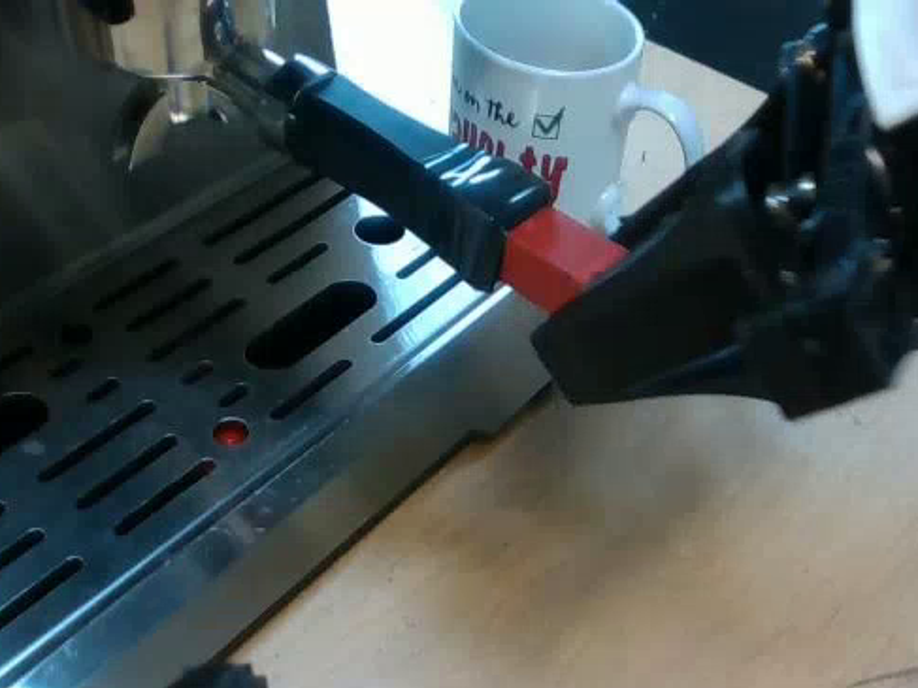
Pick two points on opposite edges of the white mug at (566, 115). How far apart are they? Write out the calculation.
True span ~ 10.4 cm
Endpoints: (451, 115), (692, 115)
Span in the image = 692 - 451 = 241 px
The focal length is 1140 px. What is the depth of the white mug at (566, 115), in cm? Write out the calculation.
Depth = focal length * true span / span in the image = 1140 * 10.4 / 241 = 49.2 cm
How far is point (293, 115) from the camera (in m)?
0.310
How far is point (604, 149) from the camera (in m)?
0.497
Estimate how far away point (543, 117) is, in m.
0.474
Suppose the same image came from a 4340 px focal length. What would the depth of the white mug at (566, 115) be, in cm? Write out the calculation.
Depth = focal length * true span / span in the image = 4340 * 10.4 / 241 = 187.3 cm
